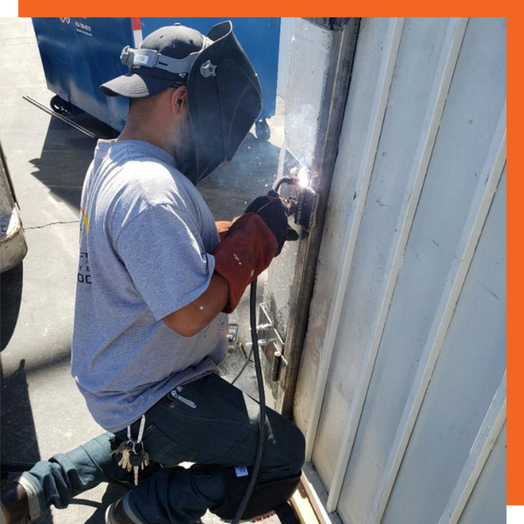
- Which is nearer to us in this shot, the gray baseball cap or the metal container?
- the gray baseball cap
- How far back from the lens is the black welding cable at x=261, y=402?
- 192 centimeters
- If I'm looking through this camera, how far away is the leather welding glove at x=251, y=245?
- 176 centimeters
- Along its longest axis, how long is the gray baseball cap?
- 25 centimeters
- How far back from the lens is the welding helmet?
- 176 centimeters
